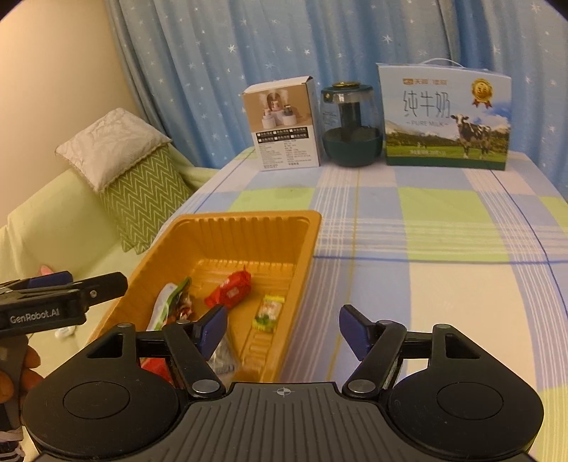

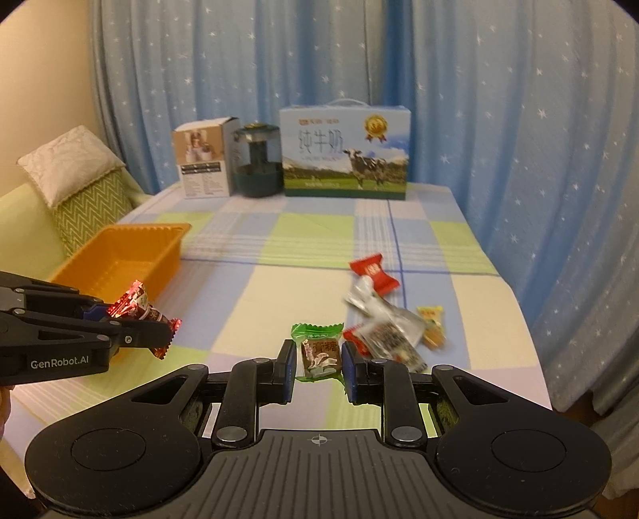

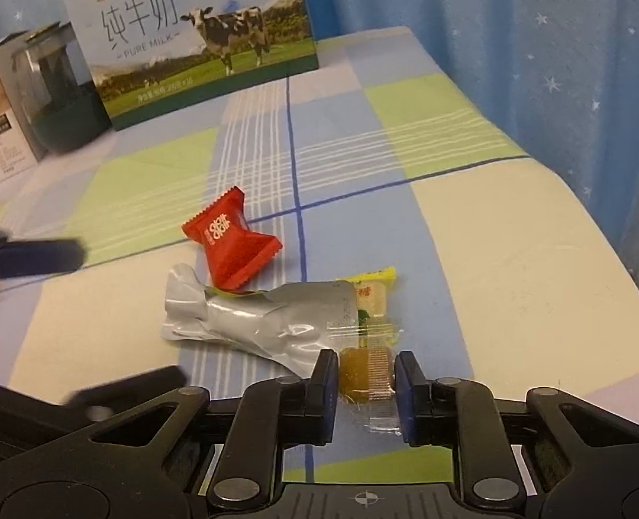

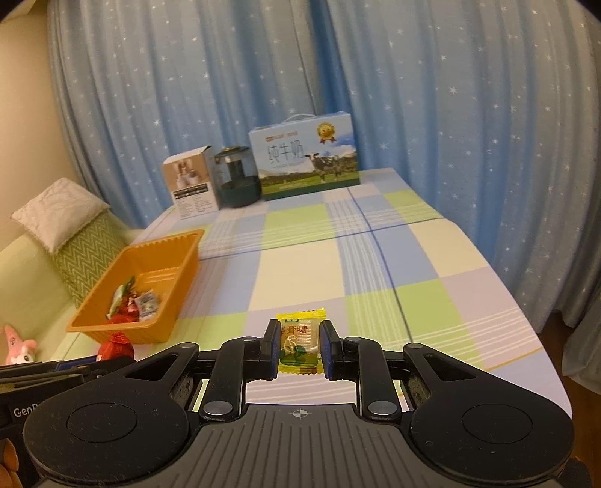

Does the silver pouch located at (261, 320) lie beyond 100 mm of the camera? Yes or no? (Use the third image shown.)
Yes.
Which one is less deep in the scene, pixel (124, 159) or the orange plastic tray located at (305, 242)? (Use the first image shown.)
Should be the orange plastic tray located at (305, 242).
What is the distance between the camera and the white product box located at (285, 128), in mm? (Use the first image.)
503 mm from the camera.
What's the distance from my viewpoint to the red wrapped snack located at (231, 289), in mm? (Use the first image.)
About 297 mm.
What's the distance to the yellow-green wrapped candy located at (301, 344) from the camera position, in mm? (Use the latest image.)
Its depth is about 132 mm.
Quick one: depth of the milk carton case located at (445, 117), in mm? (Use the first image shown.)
Roughly 387 mm from the viewpoint.
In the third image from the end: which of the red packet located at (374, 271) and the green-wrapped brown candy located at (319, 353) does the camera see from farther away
The red packet.
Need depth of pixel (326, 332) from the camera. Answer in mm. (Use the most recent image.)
116 mm or so.
